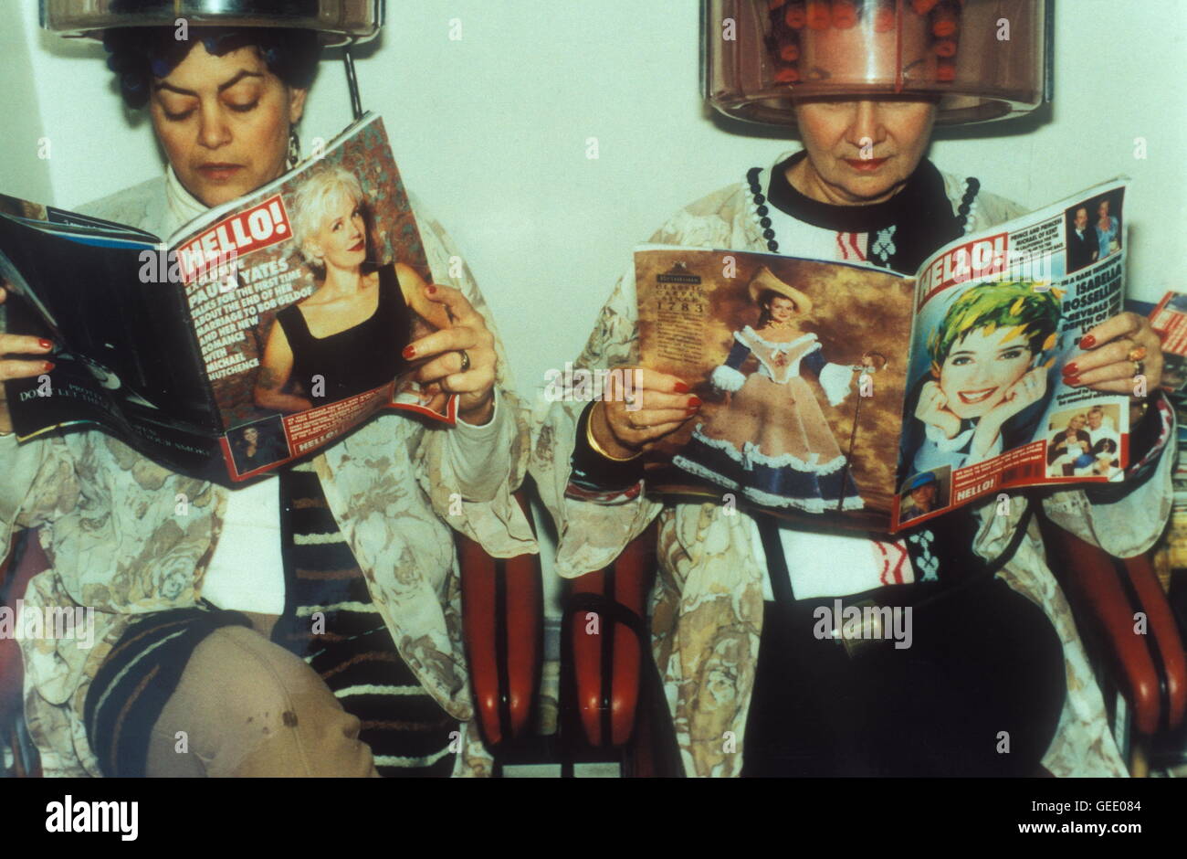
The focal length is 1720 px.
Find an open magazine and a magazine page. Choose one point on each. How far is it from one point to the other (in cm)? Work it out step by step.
Open magazine: pixel (888, 368), depth ≈ 150.8 cm
Magazine page: pixel (312, 303), depth ≈ 155.5 cm
Gap across the image ≈ 51.6 cm
Depth gap = 155.5 - 150.8 = 4.7 cm
Total distance = sqrt(gap across the image^2 + depth gap^2) = sqrt(51.6^2 + 4.7^2) = 51.8 cm
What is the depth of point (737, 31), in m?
1.548
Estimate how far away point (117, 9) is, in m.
1.489
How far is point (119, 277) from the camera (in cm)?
149.8
